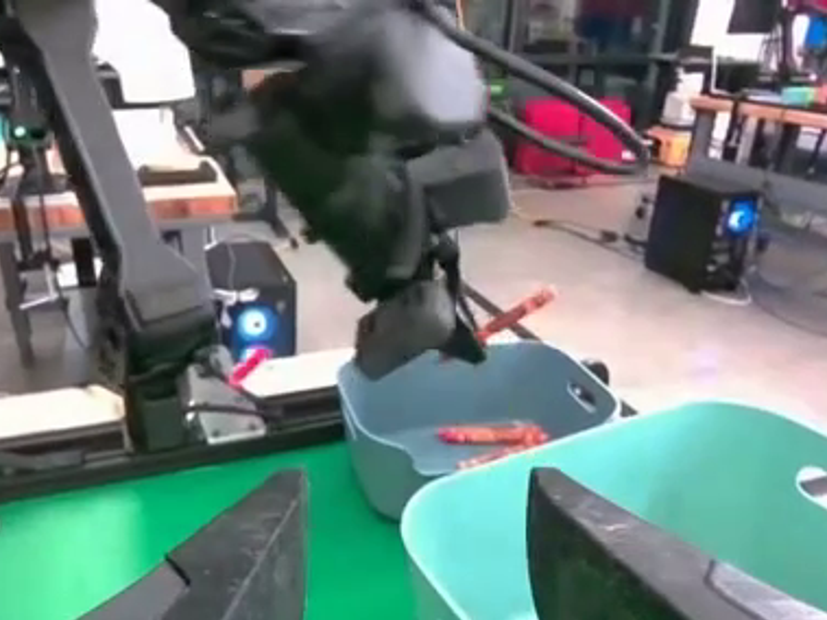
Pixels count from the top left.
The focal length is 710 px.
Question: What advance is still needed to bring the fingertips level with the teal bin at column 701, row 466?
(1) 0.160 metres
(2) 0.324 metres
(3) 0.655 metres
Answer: 2

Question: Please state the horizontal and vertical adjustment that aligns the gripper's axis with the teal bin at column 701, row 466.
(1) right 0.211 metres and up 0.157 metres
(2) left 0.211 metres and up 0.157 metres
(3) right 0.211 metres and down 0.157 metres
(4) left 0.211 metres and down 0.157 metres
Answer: 3

